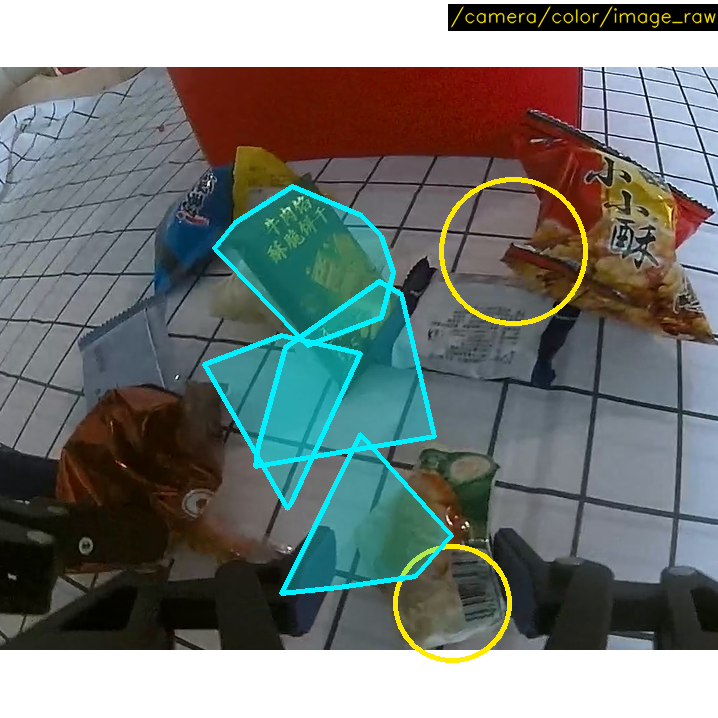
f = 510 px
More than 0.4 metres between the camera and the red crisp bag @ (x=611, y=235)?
Nope
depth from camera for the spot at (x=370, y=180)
Roughly 0.32 metres
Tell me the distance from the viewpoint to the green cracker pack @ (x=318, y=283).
Roughly 0.21 metres
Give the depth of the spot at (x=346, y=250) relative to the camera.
Roughly 0.21 metres
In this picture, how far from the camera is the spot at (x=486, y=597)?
Roughly 0.12 metres
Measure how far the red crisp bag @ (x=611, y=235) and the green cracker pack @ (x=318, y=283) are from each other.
Roughly 0.12 metres
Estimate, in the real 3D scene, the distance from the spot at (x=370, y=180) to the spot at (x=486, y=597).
Roughly 0.27 metres
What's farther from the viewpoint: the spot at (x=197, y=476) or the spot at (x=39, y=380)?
The spot at (x=39, y=380)
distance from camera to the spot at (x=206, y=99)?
Roughly 0.33 metres
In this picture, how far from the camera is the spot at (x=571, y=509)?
Roughly 0.17 metres
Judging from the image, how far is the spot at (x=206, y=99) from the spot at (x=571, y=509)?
Roughly 0.35 metres
